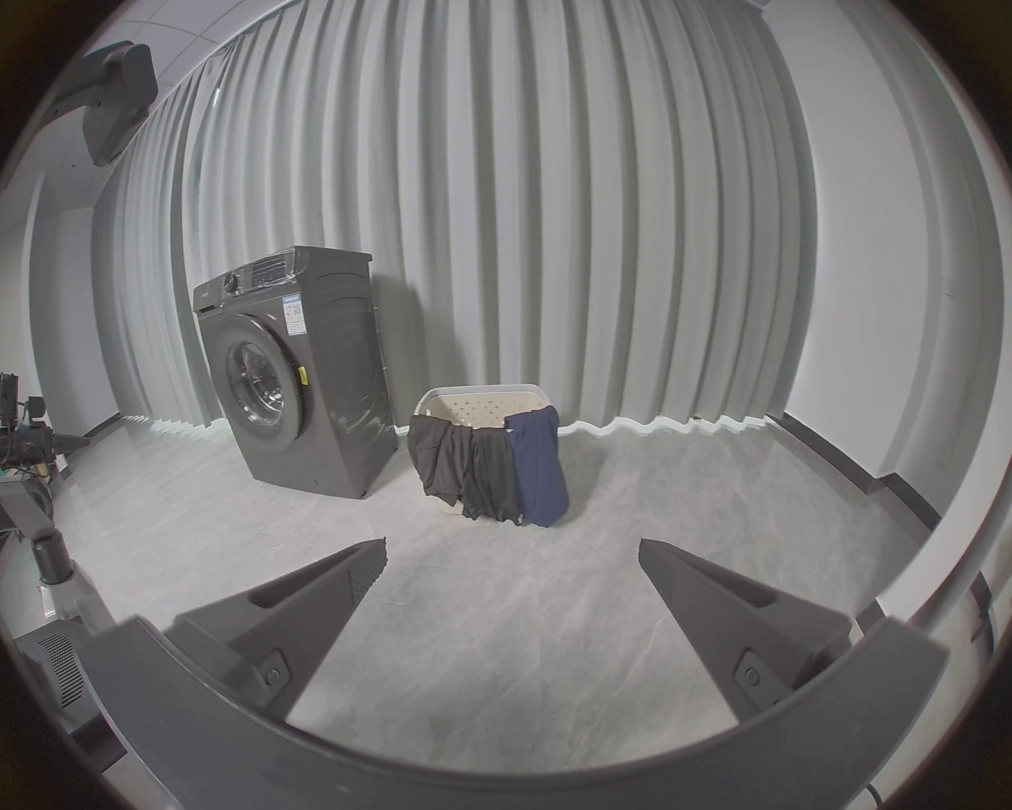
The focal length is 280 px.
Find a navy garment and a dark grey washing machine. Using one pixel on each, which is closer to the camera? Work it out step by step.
Navy garment: at (543, 490), depth ≈ 72.6 cm
Dark grey washing machine: at (290, 336), depth ≈ 64.5 cm
Compare the depths: 64.5 < 72.6
Answer: dark grey washing machine
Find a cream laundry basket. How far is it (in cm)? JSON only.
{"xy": [476, 406], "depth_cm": 95.7}
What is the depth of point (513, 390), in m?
0.944
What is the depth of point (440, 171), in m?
0.922
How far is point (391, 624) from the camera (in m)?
0.514
